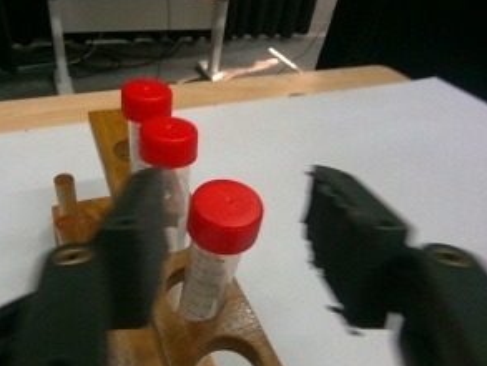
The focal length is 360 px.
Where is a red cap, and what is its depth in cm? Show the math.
Location: (225, 218)
Edges: (225, 180), (225, 253)
Apparent size = 253 - 180 = 73 px
True size ~ 1.9 cm
Depth = focal length * true size / apparent size = 360 * 1.9 / 73 = 9.4 cm
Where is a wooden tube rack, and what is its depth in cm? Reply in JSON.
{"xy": [172, 358], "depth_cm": 11.2}
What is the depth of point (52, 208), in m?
0.246
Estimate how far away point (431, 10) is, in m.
1.169
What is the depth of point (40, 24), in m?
1.894
